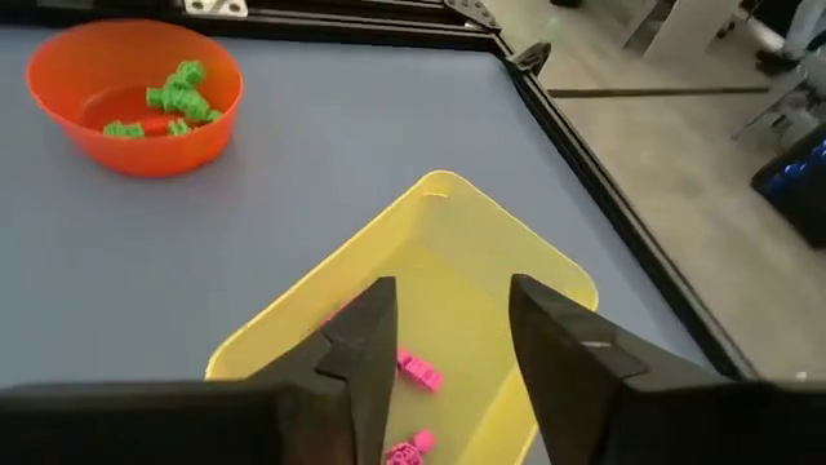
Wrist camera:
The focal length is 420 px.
How much up or down, in gripper terms, separates the jaws' aim from the orange bowl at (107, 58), in cm? Tell me briefly.
Answer: 6.7 cm up.
How far must I translate sideways so my jaws align with the orange bowl, in cm? Tell me briefly.
Answer: 22.9 cm left to line up with the orange bowl.
The yellow bin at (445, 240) closer than 10 cm to the fingertips? Reply YES or NO.
Answer: NO
